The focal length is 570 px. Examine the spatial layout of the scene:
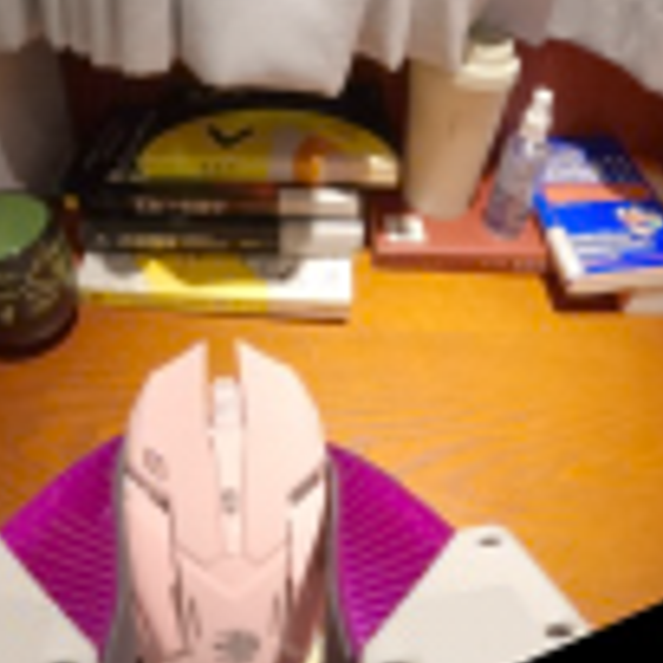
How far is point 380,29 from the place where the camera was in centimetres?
31.1

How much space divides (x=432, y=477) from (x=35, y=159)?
1.436 feet

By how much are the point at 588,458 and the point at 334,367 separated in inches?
7.95

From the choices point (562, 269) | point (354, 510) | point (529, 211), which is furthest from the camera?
point (529, 211)

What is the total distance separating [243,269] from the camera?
1.414 ft

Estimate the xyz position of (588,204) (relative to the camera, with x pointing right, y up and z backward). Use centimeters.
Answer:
(24.7, 10.6, -48.9)

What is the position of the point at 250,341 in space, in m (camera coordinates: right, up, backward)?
(-0.059, -0.008, -0.417)

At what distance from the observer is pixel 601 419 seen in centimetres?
39.6

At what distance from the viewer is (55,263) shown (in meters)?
0.348

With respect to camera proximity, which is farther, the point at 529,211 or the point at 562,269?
the point at 529,211

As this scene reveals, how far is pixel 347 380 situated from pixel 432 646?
328 millimetres

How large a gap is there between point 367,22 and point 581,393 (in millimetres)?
309

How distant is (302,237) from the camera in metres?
0.427

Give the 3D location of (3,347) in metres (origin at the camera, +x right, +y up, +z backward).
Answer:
(-0.247, -0.021, -0.384)

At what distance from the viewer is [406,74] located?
50.6 centimetres

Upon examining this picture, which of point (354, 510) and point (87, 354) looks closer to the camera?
point (354, 510)

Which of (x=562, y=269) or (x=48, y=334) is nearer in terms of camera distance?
(x=48, y=334)

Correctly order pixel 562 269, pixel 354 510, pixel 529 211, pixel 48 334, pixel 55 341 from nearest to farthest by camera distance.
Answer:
1. pixel 354 510
2. pixel 48 334
3. pixel 55 341
4. pixel 562 269
5. pixel 529 211

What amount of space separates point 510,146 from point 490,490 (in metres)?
0.268

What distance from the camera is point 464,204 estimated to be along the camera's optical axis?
49.6 cm

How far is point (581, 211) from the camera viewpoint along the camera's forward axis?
19.05 inches

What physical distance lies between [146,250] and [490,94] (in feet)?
0.979

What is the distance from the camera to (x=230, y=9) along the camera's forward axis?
259mm
